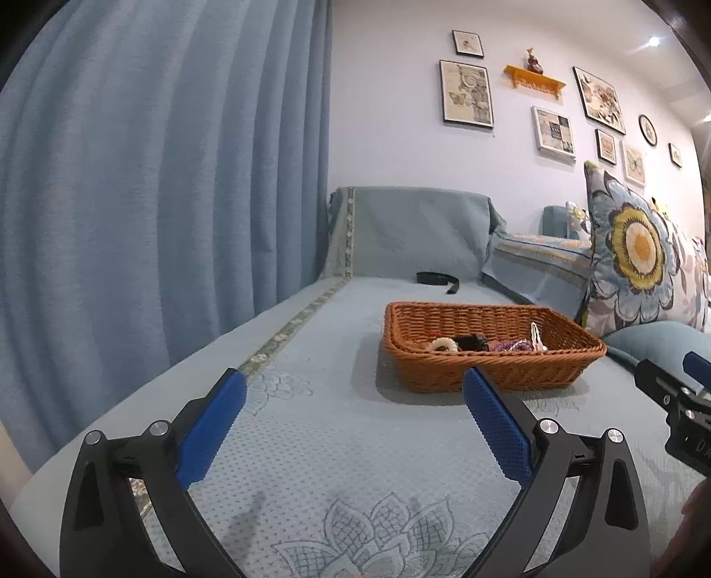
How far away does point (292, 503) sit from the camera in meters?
0.143

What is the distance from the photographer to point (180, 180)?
0.422 metres

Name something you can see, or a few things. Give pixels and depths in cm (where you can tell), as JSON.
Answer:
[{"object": "purple coil", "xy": [516, 345]}, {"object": "pale ring", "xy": [443, 343]}, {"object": "wicker basket", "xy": [489, 369]}, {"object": "sofa cover", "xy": [311, 445], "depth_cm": 20.6}]

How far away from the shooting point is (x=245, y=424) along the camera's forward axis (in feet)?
0.741

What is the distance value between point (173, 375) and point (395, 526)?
34.2 centimetres

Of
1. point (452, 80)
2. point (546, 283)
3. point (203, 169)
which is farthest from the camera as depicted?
point (452, 80)

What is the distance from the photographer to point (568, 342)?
30.5 cm

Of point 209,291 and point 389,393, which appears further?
point 209,291

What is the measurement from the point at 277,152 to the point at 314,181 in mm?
469

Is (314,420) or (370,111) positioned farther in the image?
(370,111)

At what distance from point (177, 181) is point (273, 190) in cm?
38.9

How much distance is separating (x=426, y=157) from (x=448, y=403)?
4.521 feet

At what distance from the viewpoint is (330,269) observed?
1.266 m

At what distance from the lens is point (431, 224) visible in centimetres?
121.4

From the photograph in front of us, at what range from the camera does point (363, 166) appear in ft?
4.472

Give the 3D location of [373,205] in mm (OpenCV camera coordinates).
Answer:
(86, -426, 1259)

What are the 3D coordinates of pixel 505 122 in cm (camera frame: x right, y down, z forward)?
(87.2, -99.6, 118.1)

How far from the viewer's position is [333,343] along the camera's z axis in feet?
1.412
